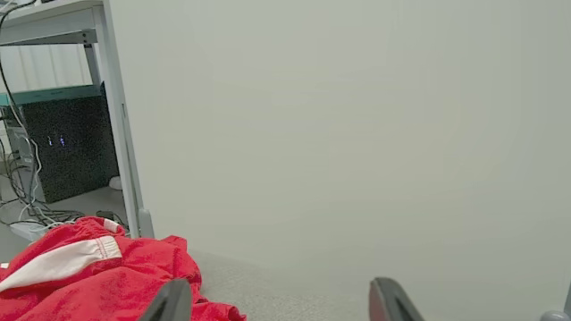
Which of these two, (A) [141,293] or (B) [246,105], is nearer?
(A) [141,293]

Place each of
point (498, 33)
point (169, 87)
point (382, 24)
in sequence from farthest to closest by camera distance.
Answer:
1. point (169, 87)
2. point (382, 24)
3. point (498, 33)

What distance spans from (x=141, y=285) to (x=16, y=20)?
1.13 m

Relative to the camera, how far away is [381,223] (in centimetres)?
75.5

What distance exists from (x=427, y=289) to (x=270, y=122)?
1.339 ft

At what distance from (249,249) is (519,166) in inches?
21.84

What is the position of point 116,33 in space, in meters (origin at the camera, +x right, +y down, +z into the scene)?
(-0.391, -0.289, 1.042)

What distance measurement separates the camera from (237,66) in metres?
0.86

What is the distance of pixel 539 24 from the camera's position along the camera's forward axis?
571 millimetres

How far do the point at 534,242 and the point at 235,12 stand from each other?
2.039 feet

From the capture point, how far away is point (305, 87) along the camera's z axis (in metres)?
0.79

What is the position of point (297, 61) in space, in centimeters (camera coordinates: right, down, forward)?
(1.7, -16.6, 78.5)

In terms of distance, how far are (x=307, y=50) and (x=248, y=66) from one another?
0.13m

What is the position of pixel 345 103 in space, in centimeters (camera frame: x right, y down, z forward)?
(9.6, -9.1, 74.9)

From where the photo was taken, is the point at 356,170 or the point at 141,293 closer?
the point at 141,293

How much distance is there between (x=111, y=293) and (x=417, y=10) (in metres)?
0.55

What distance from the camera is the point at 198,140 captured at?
971 millimetres

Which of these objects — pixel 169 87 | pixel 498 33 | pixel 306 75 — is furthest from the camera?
pixel 169 87

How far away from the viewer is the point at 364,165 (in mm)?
752

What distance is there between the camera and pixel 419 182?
2.298 ft

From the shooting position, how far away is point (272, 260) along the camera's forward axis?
92.2 centimetres

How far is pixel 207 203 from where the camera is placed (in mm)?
1004

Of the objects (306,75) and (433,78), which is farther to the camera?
(306,75)
